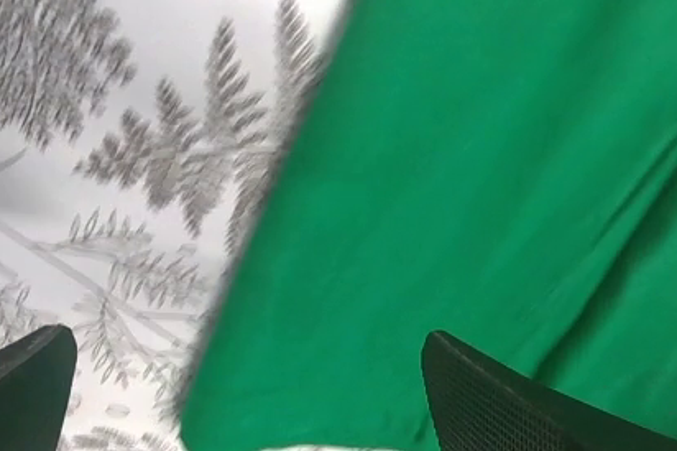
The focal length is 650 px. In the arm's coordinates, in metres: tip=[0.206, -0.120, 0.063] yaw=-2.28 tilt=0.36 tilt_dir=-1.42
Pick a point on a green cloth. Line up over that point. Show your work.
Green cloth: at (533, 170)
Where the gripper would land: (204, 228)
Gap right in the picture ≈ 0.102 m
Gap up in the picture ≈ 0.010 m
Picture right, in the arm's axes = (cos(yaw), sin(yaw)) = (cos(-2.28), sin(-2.28)) = (-0.651, -0.759)
Picture up, in the arm's axes = (-sin(yaw), cos(yaw)) = (0.759, -0.651)
Move = gap right · picture right + gap up · picture up = 0.102 · (-0.651, -0.759) + 0.010 · (0.759, -0.651) = (-0.059, -0.084) m
Target = tip + move = (0.206, -0.120) + (-0.059, -0.084) = (0.147, -0.204) m
Distance to move = √((-0.059)² + (-0.084)²) = 0.103 m
Lined up to begin with (within 0.02 m)? 0.103 ≥ 0.02, so no
